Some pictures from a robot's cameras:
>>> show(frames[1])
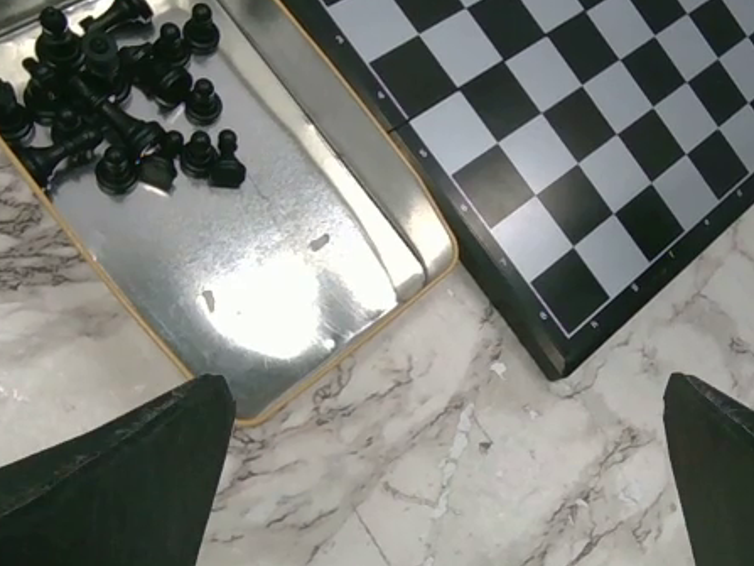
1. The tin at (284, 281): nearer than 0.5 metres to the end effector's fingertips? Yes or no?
Yes
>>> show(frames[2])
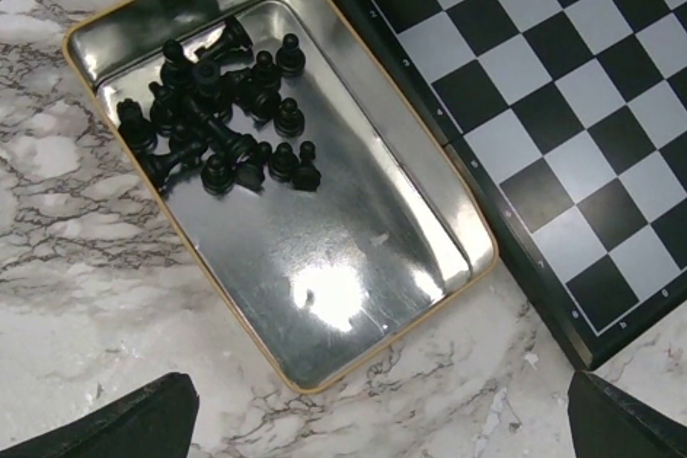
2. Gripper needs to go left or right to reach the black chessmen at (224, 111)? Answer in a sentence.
Relative to my fingers, the black chessmen at (224, 111) is on my left.
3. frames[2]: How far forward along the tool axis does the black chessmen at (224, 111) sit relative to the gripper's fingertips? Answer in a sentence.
The black chessmen at (224, 111) lies ahead of the gripper tips, along the gripper axis, by 0.199 metres.
